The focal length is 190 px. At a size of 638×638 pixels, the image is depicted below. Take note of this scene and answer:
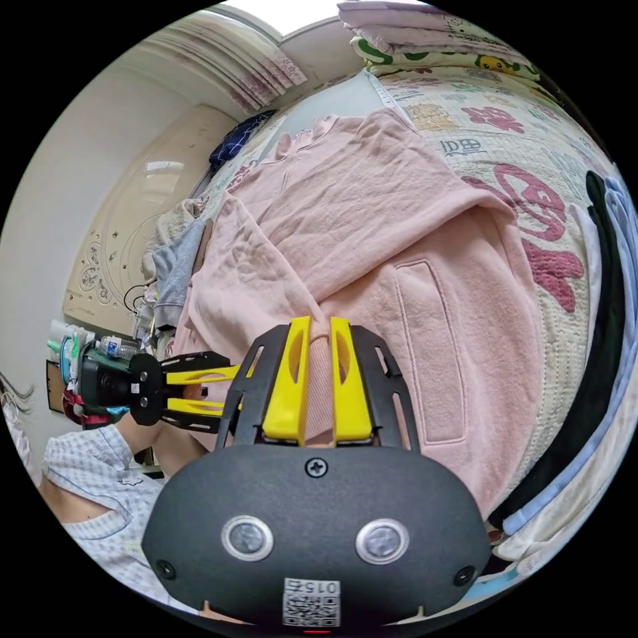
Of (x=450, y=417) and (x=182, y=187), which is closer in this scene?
(x=450, y=417)

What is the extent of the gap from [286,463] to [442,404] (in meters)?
0.205

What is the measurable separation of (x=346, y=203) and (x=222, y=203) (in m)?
0.638

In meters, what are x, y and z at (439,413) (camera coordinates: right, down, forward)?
(0.139, 0.101, 0.176)

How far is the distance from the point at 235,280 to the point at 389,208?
0.384 m

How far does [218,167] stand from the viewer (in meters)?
1.454

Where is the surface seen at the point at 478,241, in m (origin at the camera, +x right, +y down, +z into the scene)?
(0.237, -0.123, 0.201)

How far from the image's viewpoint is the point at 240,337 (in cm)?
37.8

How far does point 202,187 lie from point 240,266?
2107mm

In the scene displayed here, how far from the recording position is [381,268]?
252 millimetres

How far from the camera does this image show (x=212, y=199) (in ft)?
3.437

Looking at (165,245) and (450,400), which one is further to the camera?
(165,245)

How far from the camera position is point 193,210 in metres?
1.083

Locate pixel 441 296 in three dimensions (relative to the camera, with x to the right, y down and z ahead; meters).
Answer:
(0.157, -0.036, 0.209)

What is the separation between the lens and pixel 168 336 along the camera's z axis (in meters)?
0.782

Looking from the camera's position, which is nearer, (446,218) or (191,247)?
(446,218)

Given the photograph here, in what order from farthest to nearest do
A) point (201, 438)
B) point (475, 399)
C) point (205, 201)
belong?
1. point (205, 201)
2. point (201, 438)
3. point (475, 399)

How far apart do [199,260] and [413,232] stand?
93.1cm

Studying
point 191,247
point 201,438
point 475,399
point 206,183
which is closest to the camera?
point 475,399

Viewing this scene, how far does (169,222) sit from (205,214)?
1.456 feet

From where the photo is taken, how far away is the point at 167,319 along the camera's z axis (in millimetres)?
692

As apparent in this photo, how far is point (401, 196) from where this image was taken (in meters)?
0.262

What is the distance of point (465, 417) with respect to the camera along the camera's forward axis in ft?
0.537
